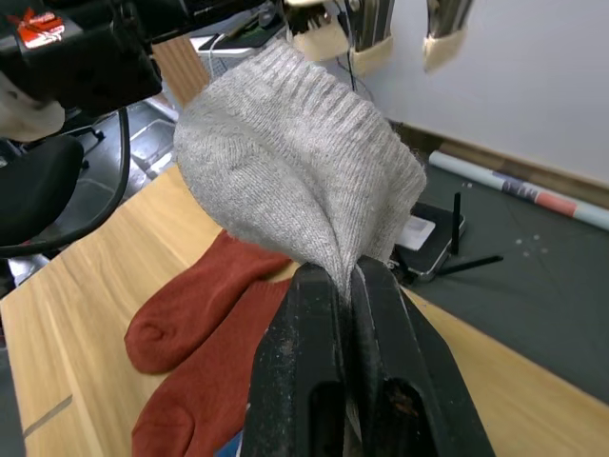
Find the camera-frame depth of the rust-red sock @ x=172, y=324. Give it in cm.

32.5 cm

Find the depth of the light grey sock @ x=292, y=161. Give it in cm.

11.0 cm

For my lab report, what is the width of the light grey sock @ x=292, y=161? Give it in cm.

5.6 cm

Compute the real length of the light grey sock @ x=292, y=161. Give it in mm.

80 mm

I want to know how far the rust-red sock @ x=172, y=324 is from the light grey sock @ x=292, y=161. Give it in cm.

26.4 cm

